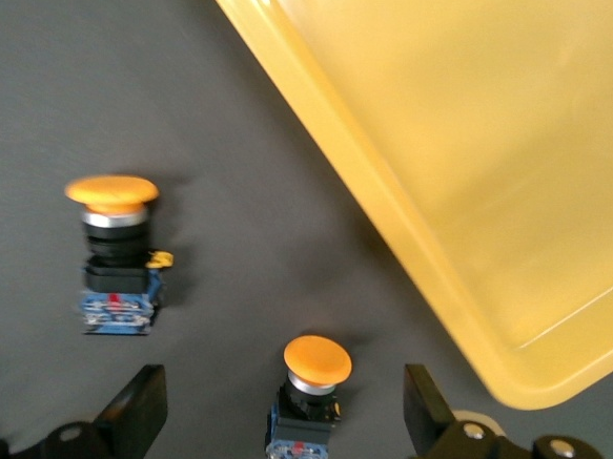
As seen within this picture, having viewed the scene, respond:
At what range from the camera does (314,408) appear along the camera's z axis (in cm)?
22.1

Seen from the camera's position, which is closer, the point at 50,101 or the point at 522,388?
the point at 50,101

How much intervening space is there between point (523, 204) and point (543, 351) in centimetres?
9.5

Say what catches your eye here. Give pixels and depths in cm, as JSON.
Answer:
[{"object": "tray", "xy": [469, 181], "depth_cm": 22.6}]

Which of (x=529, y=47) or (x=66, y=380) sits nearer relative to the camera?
(x=529, y=47)

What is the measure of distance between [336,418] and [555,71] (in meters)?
0.223

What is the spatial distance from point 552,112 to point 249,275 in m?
0.188

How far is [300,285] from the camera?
23.7 centimetres

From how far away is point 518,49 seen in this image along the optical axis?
209 millimetres

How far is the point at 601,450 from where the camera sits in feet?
0.962

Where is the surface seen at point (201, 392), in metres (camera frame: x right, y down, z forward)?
(-0.066, 0.102, 0.251)

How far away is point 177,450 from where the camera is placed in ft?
0.857

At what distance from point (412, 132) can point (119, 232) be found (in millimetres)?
156

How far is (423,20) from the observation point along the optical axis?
0.201m

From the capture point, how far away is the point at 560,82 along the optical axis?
0.215 metres

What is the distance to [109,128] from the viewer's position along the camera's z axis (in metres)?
0.205

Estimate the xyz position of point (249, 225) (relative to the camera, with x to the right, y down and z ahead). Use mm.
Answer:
(-31, -2, 225)

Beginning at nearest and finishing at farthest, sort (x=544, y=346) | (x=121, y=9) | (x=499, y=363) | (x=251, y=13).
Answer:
(x=251, y=13) < (x=121, y=9) < (x=499, y=363) < (x=544, y=346)
